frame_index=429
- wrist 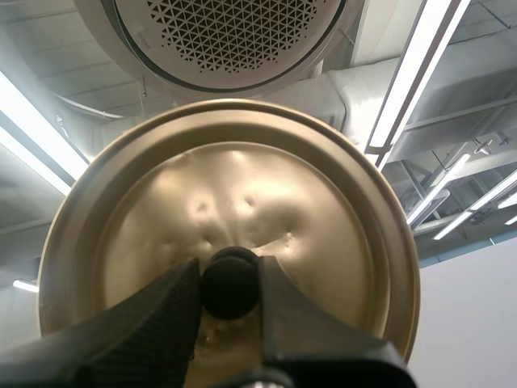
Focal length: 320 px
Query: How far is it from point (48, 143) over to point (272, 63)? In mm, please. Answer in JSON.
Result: {"result_mm": 888}
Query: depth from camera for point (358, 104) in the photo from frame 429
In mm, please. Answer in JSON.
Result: {"result_mm": 1798}
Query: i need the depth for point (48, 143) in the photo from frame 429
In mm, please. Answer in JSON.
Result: {"result_mm": 1178}
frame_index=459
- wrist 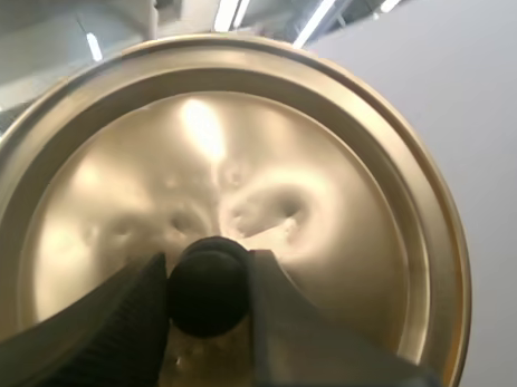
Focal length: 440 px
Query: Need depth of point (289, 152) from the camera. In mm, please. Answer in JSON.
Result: {"result_mm": 149}
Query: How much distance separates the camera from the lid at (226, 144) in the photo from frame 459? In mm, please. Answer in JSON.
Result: {"result_mm": 148}
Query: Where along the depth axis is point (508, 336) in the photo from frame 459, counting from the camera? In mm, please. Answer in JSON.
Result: {"result_mm": 464}
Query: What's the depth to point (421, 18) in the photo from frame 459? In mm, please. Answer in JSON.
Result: {"result_mm": 479}
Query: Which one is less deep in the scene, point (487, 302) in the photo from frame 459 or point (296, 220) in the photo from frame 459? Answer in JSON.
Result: {"result": "point (296, 220) in the photo from frame 459"}
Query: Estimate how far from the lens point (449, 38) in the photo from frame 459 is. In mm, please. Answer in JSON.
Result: {"result_mm": 484}
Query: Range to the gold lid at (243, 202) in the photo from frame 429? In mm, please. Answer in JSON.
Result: {"result_mm": 149}
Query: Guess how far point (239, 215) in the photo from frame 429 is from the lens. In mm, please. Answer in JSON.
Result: {"result_mm": 148}
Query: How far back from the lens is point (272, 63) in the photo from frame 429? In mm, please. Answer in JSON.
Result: {"result_mm": 1126}
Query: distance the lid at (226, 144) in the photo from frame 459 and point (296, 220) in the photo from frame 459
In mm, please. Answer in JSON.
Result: {"result_mm": 35}
